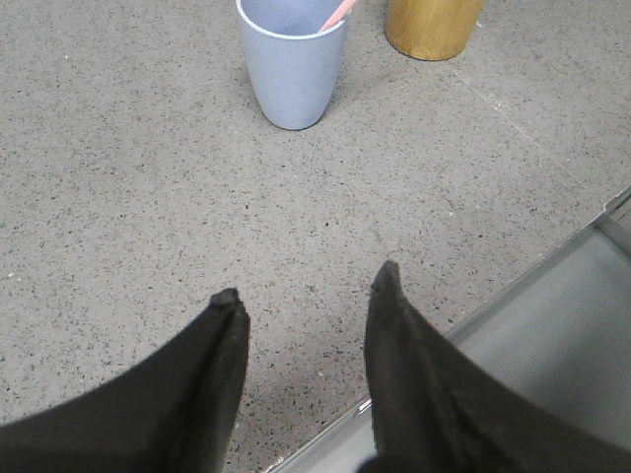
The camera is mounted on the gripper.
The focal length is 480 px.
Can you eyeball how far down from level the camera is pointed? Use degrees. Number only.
62

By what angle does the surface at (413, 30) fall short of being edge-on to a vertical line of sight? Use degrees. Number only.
2

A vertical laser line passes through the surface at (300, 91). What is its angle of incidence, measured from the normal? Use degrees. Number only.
80

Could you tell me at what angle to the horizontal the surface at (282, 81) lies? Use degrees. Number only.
81

